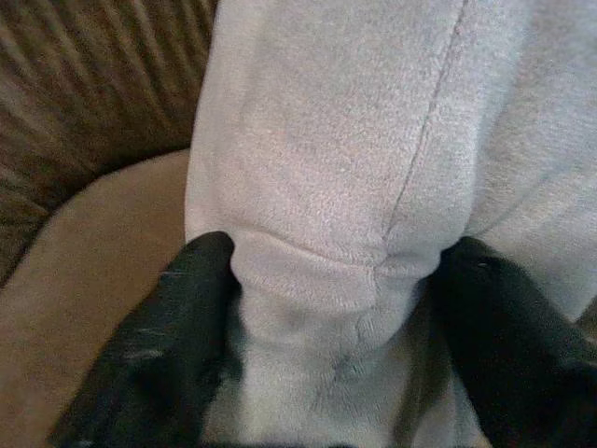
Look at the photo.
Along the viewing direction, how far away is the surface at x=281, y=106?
7.3 cm.
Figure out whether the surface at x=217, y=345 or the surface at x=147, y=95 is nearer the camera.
The surface at x=217, y=345.
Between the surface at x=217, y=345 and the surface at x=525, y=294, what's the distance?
6.0 cm.
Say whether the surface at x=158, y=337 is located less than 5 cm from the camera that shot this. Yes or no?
No.
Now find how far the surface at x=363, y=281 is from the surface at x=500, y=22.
5.0 cm.
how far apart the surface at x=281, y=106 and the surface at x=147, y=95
53.2 cm.
